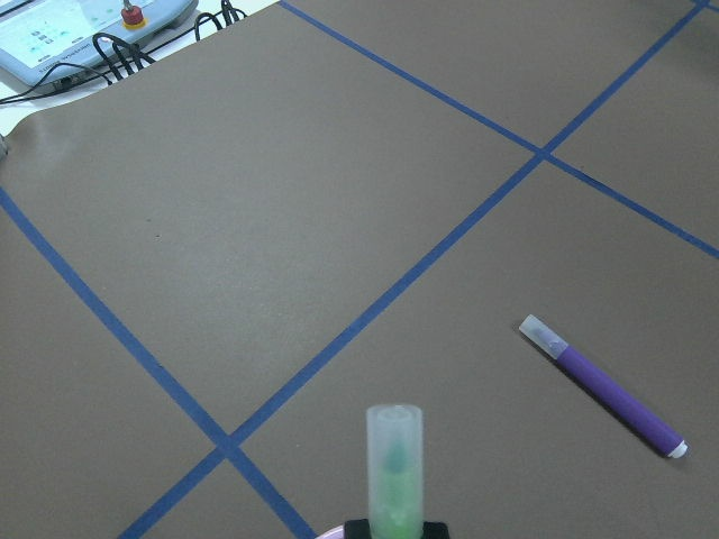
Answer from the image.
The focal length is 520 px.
Looking at this photo, what's the depth of the spot at (x=644, y=332)? Reply in plain English.
The camera is separated from the spot at (x=644, y=332) by 40.8 cm.

Work out which of the spot at (x=289, y=188) and the spot at (x=237, y=414) is closer to the camera. Reply in plain English.
Out of the spot at (x=289, y=188) and the spot at (x=237, y=414), closest to the camera is the spot at (x=237, y=414).

Looking at this photo, what's the depth of the spot at (x=376, y=181)? Reply in plain English.
The depth of the spot at (x=376, y=181) is 49.5 cm.

Measure the spot at (x=128, y=375) to the spot at (x=644, y=332), straight line. Reply in plain English.
distance from the spot at (x=128, y=375) to the spot at (x=644, y=332) is roughly 39.3 cm

Tell me the distance from the camera to the spot at (x=128, y=375). Reply in plain English.
In camera coordinates, the spot at (x=128, y=375) has a depth of 38.0 cm.

Need depth of the spot at (x=256, y=265) from the camera. Reply in plain English.
The range from the camera to the spot at (x=256, y=265) is 43.7 cm.

